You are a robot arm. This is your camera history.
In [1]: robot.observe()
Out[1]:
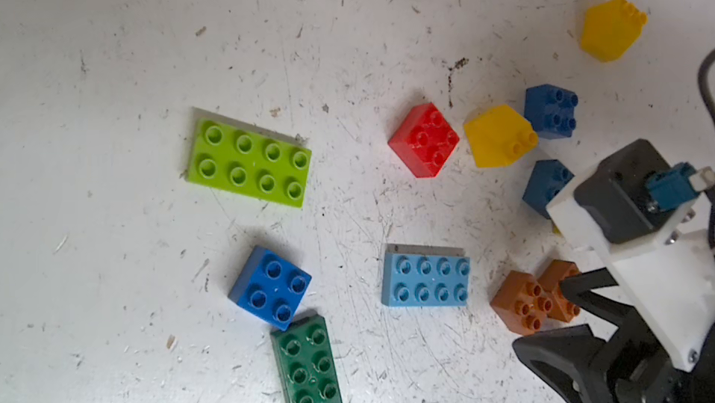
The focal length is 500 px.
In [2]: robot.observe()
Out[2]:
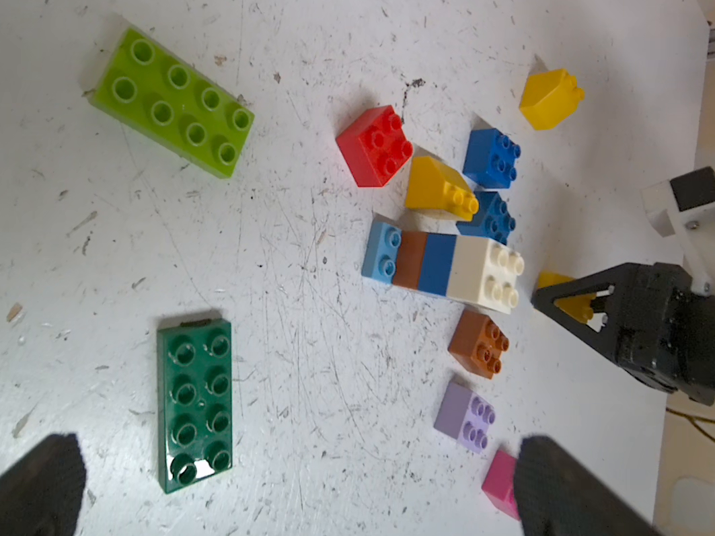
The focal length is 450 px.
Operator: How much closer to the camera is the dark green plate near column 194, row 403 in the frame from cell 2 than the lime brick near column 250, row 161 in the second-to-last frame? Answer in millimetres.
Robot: 70
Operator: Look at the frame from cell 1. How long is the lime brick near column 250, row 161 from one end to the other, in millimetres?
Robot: 63
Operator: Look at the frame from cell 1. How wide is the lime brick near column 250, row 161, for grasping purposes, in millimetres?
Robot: 32
